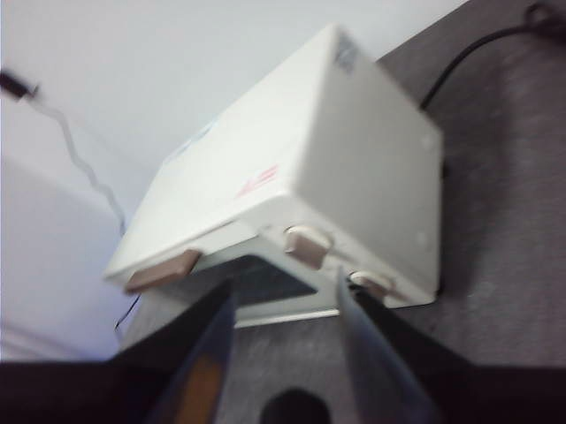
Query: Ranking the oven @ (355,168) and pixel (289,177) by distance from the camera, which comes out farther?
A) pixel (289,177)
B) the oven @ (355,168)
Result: B) the oven @ (355,168)
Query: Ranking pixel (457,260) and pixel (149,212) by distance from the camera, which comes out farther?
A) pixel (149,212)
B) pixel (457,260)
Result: A) pixel (149,212)
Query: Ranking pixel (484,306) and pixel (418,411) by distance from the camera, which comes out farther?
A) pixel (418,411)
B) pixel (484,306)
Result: B) pixel (484,306)
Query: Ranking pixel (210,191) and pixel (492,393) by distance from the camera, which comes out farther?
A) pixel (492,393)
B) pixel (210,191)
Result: B) pixel (210,191)
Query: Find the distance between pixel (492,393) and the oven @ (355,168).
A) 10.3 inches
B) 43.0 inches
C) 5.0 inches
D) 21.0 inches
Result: A) 10.3 inches
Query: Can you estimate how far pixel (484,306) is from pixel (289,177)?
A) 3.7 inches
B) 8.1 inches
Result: B) 8.1 inches
